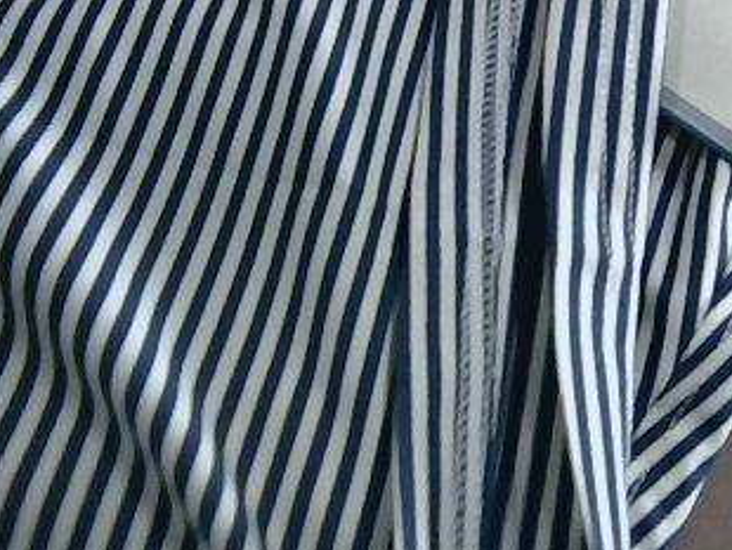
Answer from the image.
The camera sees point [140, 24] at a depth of 25.0 cm.
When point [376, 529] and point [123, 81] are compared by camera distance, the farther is point [123, 81].
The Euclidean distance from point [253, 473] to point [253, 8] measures 10.5 cm.
